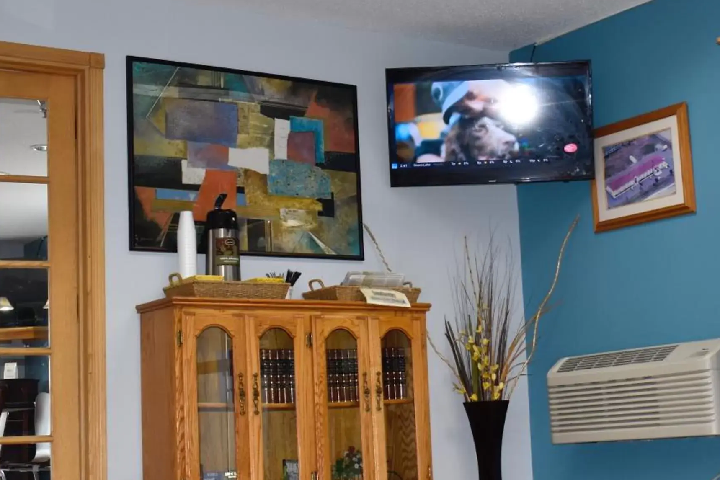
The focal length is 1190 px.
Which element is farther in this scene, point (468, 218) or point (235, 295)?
point (468, 218)

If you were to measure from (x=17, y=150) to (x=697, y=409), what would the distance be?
10.1 feet

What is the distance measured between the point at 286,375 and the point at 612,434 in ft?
4.95

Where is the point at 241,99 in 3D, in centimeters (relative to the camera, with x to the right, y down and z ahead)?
(-55, -66, 562)

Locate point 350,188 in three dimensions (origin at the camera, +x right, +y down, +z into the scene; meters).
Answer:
(-0.05, -0.25, 5.88)

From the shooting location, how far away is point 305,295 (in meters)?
5.43

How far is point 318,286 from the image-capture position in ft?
18.7

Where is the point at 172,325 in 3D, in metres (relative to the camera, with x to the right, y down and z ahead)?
(-0.76, 0.35, 4.88)

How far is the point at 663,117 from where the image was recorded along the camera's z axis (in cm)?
552

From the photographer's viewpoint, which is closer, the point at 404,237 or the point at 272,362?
the point at 272,362

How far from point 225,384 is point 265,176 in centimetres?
112

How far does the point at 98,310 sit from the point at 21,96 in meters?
0.97

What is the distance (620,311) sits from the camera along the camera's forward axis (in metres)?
5.71

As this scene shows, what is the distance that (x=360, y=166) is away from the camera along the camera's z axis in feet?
19.5

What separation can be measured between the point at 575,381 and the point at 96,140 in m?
2.43

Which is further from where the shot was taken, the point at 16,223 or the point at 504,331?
the point at 504,331

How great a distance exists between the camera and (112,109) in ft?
17.4

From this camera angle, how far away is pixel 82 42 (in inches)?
209

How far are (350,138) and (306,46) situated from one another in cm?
50

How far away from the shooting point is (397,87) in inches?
230

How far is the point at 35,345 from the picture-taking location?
5.04 m
